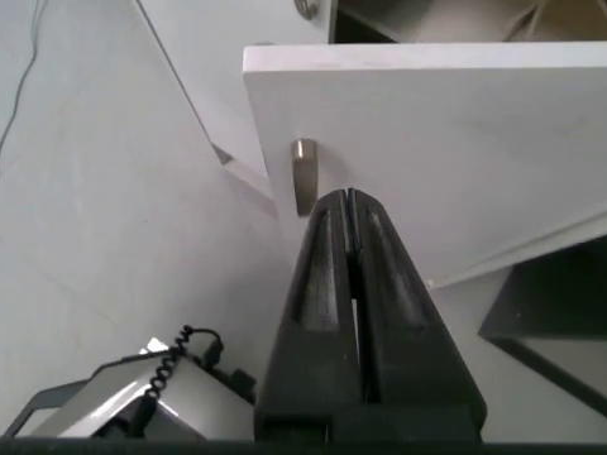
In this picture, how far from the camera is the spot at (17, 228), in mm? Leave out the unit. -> 1050
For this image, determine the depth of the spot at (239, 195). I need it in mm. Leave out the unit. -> 998
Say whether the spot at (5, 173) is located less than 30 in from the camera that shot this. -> Nope.
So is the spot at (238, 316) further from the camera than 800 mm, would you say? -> Yep.
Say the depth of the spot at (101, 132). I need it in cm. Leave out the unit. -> 107.4
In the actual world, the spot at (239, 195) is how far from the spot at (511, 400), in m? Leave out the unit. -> 0.767
